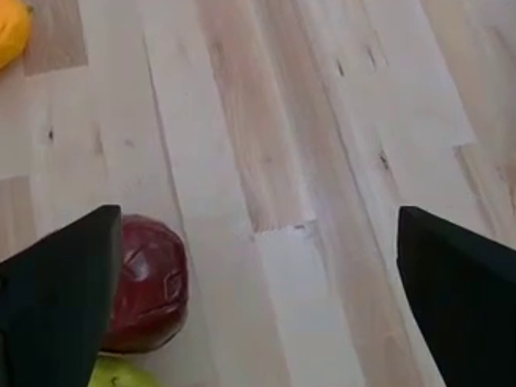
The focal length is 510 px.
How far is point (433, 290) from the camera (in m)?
0.090
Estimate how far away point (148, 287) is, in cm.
26.0
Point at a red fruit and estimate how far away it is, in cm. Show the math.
Position in the image: (153, 287)
Edges: (140, 352), (161, 224)
Span in pixels = √((161 − 140)² + (352 − 224)²) = 130 px
Actual span ≈ 6.6 cm
Distance from the camera = focal length × actual span ÷ span in pixels = 510 × 6.6 ÷ 130 = 25.9 cm
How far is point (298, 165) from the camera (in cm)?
35.6
